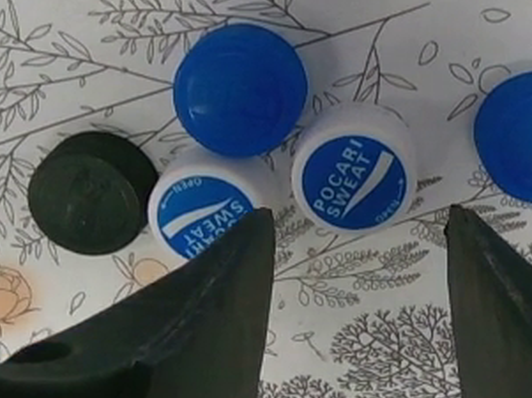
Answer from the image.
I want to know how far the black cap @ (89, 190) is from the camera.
16.8 centimeters.
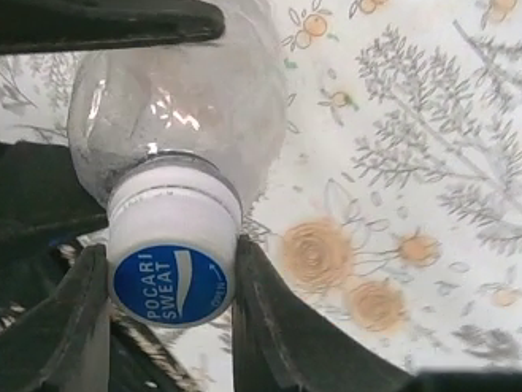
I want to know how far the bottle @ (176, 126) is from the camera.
15.2 centimeters.
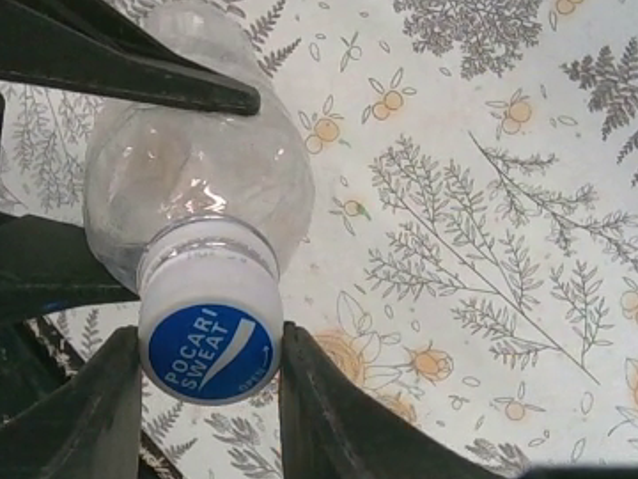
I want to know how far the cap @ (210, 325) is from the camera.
13.3 centimeters.
